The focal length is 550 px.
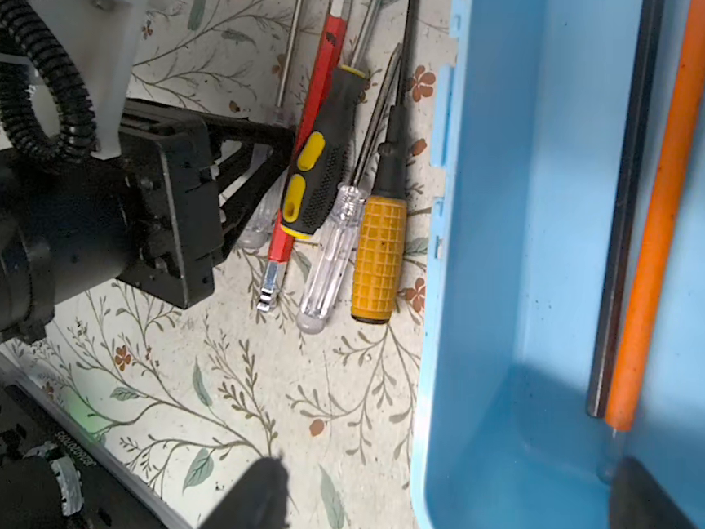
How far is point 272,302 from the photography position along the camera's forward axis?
1.057 feet

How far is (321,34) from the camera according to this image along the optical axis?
28.4cm

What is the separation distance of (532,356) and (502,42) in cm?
12.3

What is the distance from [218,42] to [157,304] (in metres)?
0.161

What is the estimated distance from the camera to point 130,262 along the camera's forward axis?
0.242 m

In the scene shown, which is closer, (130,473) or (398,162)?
(398,162)

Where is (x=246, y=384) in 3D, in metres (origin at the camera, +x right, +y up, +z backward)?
(-0.057, -0.061, -0.341)

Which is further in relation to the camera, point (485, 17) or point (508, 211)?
point (508, 211)

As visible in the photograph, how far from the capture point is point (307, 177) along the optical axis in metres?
0.275

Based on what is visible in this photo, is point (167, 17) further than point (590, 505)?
Yes

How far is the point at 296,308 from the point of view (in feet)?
1.035

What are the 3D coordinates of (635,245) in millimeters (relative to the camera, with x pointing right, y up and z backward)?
(111, 7, -201)

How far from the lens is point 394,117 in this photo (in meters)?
0.263

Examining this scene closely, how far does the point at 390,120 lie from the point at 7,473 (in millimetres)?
332

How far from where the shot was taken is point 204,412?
1.192 ft

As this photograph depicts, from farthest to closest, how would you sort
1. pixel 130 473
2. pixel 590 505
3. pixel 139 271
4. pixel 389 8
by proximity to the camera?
pixel 130 473 → pixel 389 8 → pixel 139 271 → pixel 590 505

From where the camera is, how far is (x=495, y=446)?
0.220 meters

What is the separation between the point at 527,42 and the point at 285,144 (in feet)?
0.455

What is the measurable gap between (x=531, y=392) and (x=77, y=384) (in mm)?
337

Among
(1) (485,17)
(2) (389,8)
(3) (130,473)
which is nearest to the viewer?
(1) (485,17)

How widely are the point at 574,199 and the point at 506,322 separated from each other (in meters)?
0.055

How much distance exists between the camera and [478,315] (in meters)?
0.200

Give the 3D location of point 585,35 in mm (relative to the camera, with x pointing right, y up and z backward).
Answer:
(97, 89, -207)
